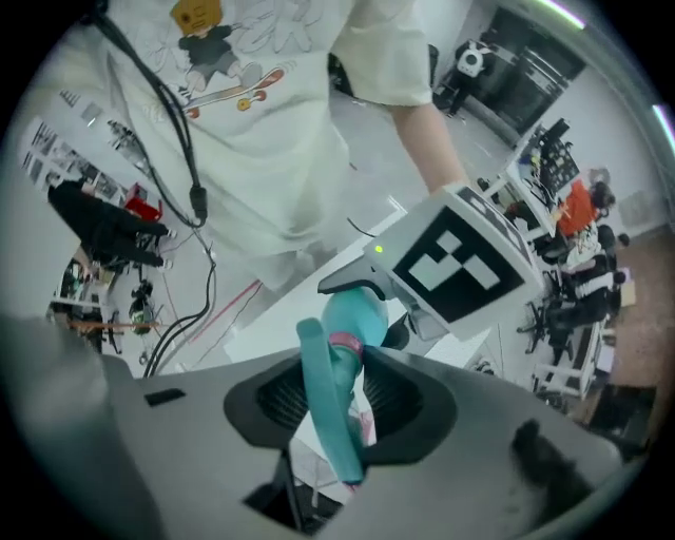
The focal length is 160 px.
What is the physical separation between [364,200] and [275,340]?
1.346m

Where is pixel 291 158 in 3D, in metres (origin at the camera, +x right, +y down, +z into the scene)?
(-0.070, -0.155, 0.188)

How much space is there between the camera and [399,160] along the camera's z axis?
1.513 m

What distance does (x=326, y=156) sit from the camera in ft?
0.734

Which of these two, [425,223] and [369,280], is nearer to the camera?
[425,223]

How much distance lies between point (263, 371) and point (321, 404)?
3.2 cm

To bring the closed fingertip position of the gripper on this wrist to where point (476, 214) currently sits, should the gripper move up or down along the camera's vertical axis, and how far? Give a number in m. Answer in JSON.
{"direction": "up", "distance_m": 0.075}

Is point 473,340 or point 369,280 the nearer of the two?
point 369,280

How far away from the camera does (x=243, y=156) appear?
153mm

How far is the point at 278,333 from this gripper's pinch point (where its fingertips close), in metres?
0.425

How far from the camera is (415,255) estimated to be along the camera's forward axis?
0.074 m

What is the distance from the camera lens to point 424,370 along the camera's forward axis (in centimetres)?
6.4

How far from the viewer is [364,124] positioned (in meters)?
1.631

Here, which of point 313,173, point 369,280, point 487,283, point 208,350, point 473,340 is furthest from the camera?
point 208,350

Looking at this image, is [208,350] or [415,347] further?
[208,350]

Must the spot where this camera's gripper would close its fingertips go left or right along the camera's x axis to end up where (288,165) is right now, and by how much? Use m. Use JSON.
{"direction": "left", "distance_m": 0.068}

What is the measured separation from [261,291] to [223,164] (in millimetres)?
1190

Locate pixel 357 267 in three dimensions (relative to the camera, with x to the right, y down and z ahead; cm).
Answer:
(1.4, -0.3, 15.0)

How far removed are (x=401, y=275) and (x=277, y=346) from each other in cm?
49.4

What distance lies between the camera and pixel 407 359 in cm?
8.1

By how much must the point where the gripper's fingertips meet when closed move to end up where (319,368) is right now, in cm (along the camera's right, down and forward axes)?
(-0.5, -0.4, -3.5)

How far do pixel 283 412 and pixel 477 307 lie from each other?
0.381 feet

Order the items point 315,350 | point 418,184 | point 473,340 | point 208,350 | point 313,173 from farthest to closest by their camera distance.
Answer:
point 418,184, point 208,350, point 473,340, point 313,173, point 315,350

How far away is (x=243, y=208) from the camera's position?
0.208 m

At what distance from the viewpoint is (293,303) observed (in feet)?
1.563

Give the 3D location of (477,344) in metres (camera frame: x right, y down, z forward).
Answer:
(0.498, 0.272, 0.450)

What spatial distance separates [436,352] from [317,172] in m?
0.600
